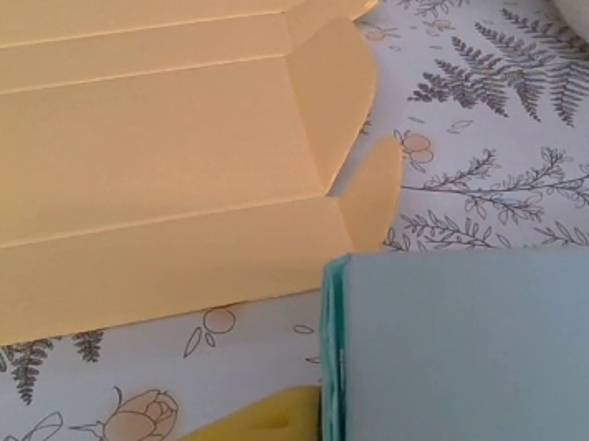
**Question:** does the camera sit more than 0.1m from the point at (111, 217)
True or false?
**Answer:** True.

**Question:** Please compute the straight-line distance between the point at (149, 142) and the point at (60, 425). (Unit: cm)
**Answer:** 11.0cm.

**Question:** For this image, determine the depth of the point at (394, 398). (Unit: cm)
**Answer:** 6.3cm.

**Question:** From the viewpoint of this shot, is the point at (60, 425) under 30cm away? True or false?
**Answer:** True.

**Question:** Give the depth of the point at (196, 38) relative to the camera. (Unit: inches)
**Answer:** 11.9in.

